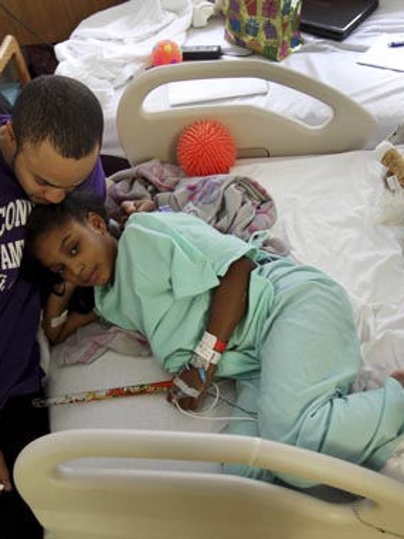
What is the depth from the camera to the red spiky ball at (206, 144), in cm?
182.6
